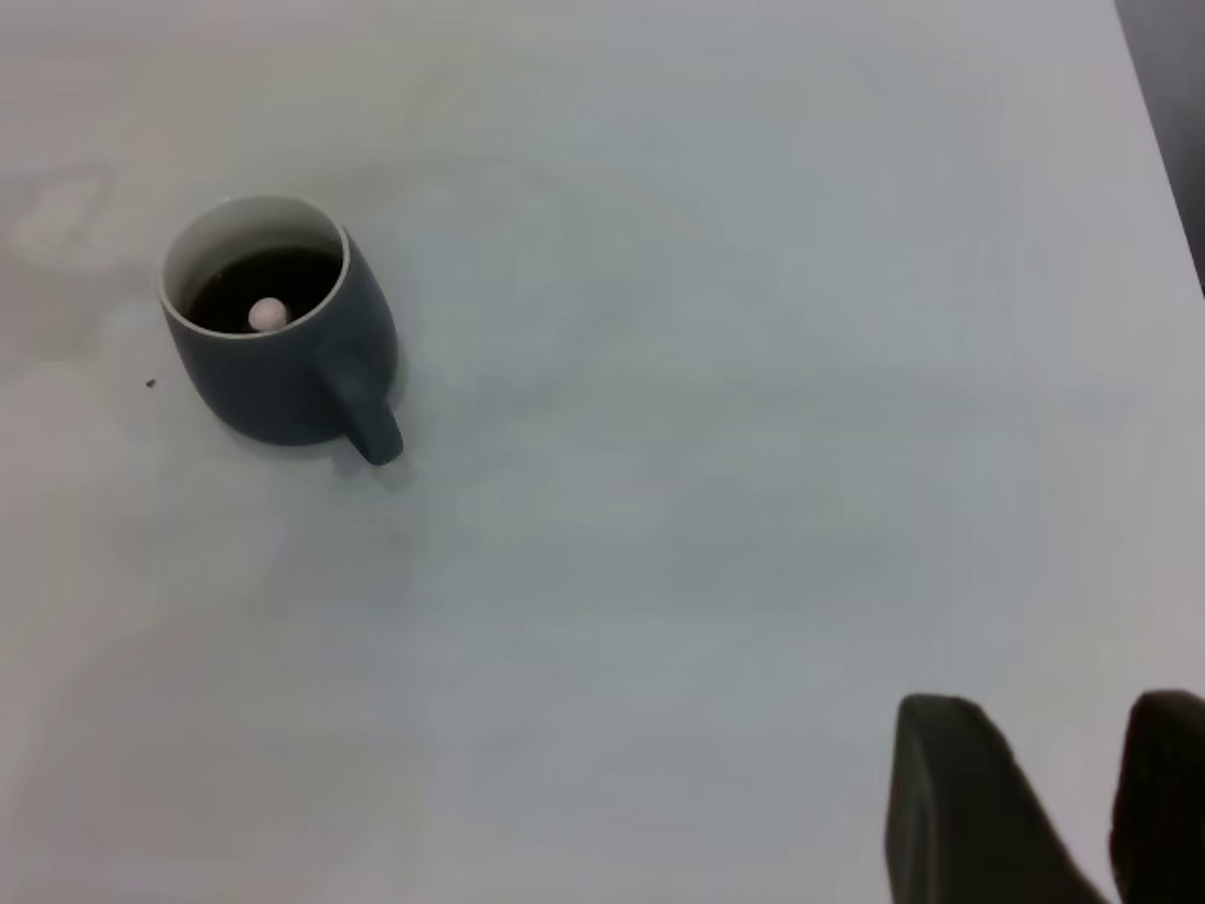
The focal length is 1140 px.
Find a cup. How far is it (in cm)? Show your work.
Pixel: (298, 385)
Edges: (239, 198), (320, 441)
Size in pixels = √((320 − 239)² + (441 − 198)²) = 256 px
Actual size ≈ 11.6 cm
Depth = focal length × actual size ÷ size in pixels = 1140 × 11.6 ÷ 256 = 51.7 cm
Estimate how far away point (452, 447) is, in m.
0.54
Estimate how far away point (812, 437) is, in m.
0.55
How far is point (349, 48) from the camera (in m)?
0.68
